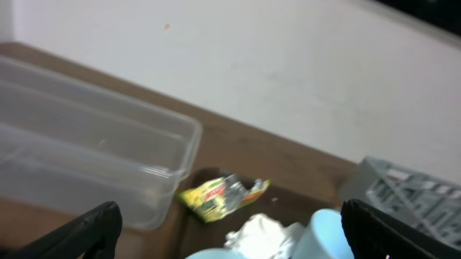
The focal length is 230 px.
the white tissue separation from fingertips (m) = 0.226
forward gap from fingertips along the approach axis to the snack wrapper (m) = 0.174
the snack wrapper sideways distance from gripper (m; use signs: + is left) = 0.025
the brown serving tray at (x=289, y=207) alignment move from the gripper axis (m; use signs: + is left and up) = -0.096, -0.218
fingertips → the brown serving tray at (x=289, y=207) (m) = 0.327
